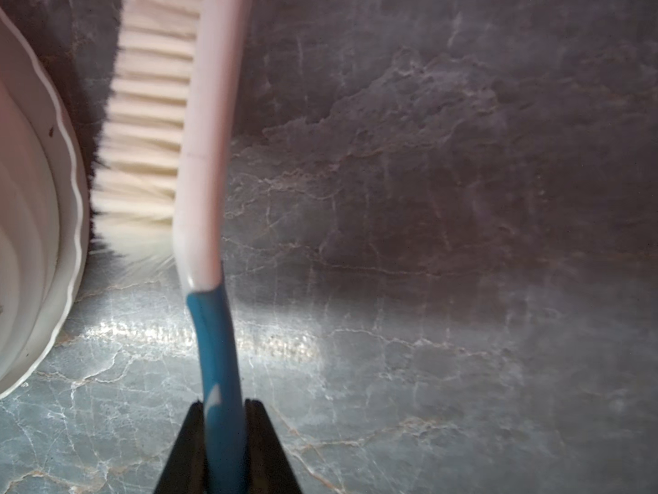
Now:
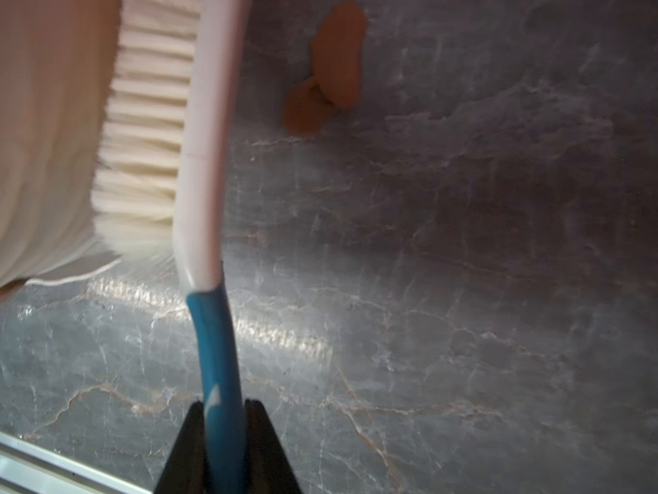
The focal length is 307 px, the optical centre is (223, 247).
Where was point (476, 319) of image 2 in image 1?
[405, 327]
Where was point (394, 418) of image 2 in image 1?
[345, 450]
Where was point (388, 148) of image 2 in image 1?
[272, 163]
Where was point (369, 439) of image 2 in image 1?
[324, 478]
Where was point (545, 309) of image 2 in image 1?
[475, 302]
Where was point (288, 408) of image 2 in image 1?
hidden
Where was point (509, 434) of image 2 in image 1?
[470, 446]
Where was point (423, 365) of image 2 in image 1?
[361, 387]
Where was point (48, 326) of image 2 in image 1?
out of view
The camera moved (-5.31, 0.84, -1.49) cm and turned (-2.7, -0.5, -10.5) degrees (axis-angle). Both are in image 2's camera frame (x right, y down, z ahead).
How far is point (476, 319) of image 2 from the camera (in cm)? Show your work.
In image 1: (405, 327)
Lens distortion: small
Corrected for the turn = (405, 327) rotated by (2.7, 0.5, 10.5) degrees = (390, 344)
Shift in x = 390 - 476 = -86 px
Pixels from centre = 390 - 223 = 167 px
Depth = (focal length * move right - pixels from centre * move ahead) / shift = (307 * (-5.31) - 167 * (-1.49)) / (-86) = (-1630.17 - (-248.83)) / (-86) = -1381.34 / (-86) = 16.1 cm
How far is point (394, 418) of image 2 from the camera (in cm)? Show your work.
In image 1: (345, 450)
Lens distortion: small, but non-square pixels can throw off triangulation
Depth ≈ 17.8 cm
